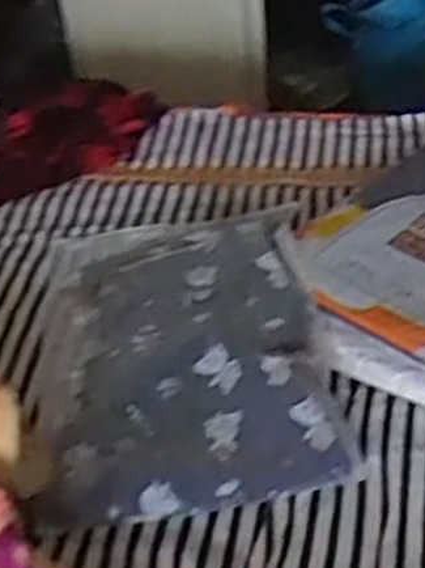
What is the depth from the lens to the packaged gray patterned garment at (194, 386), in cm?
90.4
